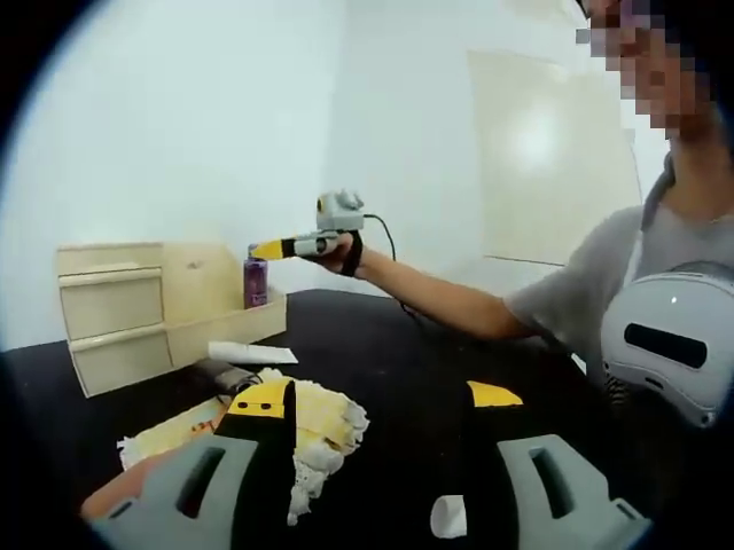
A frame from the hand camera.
Question: Find which of the purple bottle and the point at x=476, y=277 lies farther from the camera. It may not be in the frame, in which case answer "not visible".
Answer: point at x=476, y=277

Question: Point to the black table. It may not be in the frame, in which case answer "not visible".
Answer: x=401, y=344

Question: Find the distance between the point at x=537, y=202 and the camera. Give it in centimetres. Roughly is fine. Leave out the unit.
Answer: 55

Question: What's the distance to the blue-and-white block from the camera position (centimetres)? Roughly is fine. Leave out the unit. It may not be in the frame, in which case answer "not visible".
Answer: not visible

Question: Point to a white tube, then give the depth in centimetres. It may not be in the frame, in which case answer "not visible".
Answer: x=250, y=352, 26 cm

Question: Is distance camera to the point at x=284, y=351 smaller than 42 cm? Write 1 for yes and 0 for no.
Answer: 1

